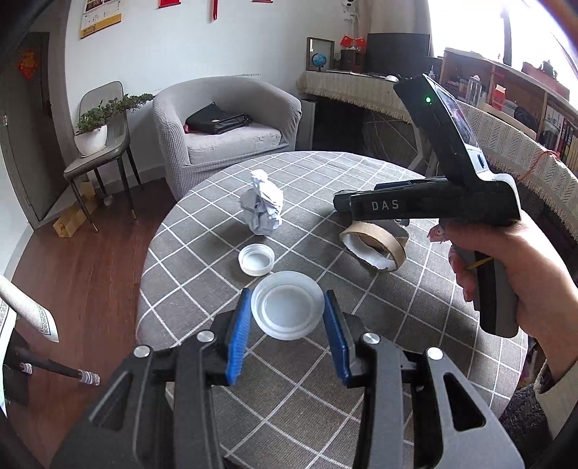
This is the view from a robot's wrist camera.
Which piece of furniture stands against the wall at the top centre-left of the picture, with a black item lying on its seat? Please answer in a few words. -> A grey armchair
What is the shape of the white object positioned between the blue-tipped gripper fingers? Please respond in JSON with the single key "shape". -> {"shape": "round"}
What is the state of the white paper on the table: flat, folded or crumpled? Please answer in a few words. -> Crumpled up
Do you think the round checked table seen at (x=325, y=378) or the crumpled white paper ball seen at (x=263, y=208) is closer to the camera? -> the round checked table
